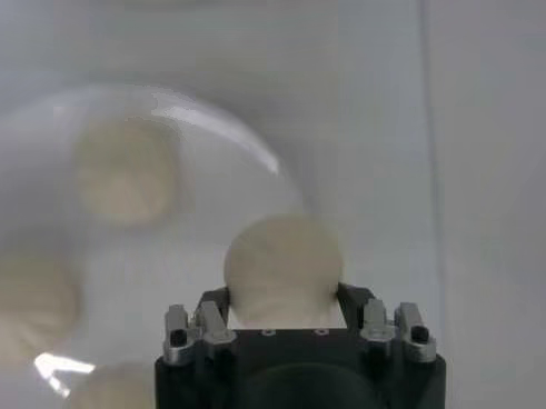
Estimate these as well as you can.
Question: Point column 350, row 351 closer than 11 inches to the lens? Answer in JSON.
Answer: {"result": true}

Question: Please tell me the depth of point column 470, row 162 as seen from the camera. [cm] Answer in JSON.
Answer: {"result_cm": 40.9}

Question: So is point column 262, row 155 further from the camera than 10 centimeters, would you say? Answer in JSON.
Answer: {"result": true}

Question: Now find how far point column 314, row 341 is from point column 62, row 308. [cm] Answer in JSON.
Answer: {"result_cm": 21.9}

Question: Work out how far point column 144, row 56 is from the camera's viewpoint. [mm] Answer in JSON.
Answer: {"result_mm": 318}

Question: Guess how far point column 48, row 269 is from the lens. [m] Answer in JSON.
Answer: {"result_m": 0.279}

